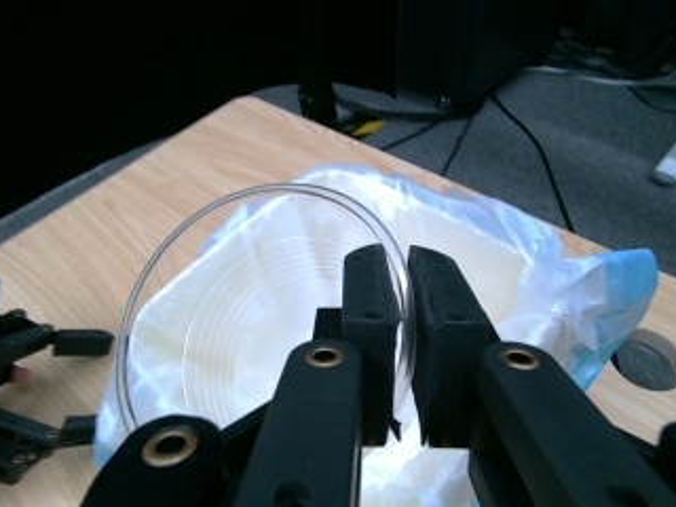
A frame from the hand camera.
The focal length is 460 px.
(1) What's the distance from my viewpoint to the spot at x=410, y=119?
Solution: It's about 5.4 feet away.
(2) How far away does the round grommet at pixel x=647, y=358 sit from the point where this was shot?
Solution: It's about 1.1 feet away.
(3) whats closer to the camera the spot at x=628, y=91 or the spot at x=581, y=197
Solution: The spot at x=581, y=197 is nearer the lens.
